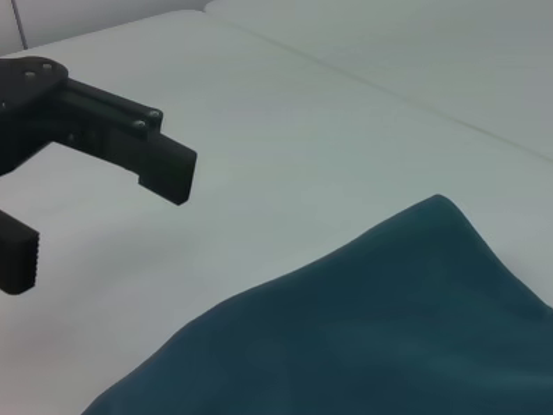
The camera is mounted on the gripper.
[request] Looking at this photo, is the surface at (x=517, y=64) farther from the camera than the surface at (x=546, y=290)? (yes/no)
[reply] Yes
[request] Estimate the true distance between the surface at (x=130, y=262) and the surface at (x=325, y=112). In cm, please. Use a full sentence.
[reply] Taking depth into account, the surface at (x=130, y=262) and the surface at (x=325, y=112) are 21.6 centimetres apart.
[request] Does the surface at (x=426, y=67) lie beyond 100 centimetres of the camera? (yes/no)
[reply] No
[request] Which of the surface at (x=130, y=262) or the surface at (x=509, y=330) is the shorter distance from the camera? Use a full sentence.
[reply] For the surface at (x=130, y=262) versus the surface at (x=509, y=330), closer to the camera is the surface at (x=509, y=330).
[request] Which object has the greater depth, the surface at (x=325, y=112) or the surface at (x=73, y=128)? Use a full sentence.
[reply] Ranking the surface at (x=325, y=112) and the surface at (x=73, y=128) by depth, the farther comes out as the surface at (x=325, y=112).
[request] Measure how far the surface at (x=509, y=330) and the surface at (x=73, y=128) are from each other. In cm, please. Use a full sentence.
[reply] The segment joining the surface at (x=509, y=330) and the surface at (x=73, y=128) has a length of 22.0 centimetres.
